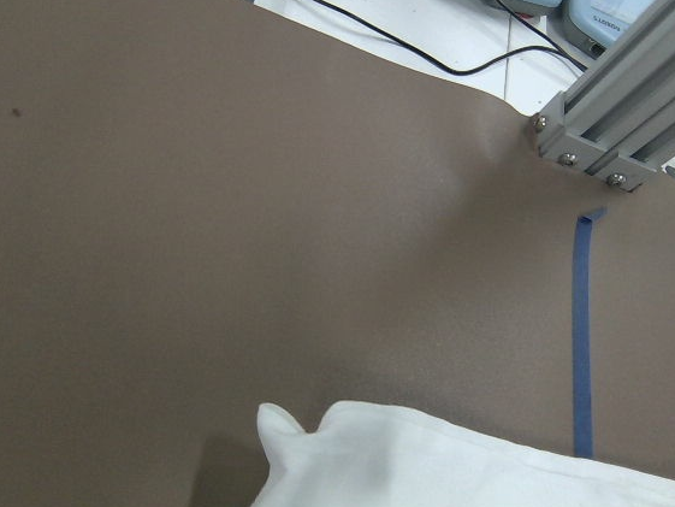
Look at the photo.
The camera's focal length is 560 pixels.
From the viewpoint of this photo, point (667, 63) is 25.6 centimetres away.
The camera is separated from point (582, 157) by 31.0 centimetres.
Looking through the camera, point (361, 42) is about 47.7 centimetres away.
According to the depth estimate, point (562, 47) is 56.3 centimetres from the camera.
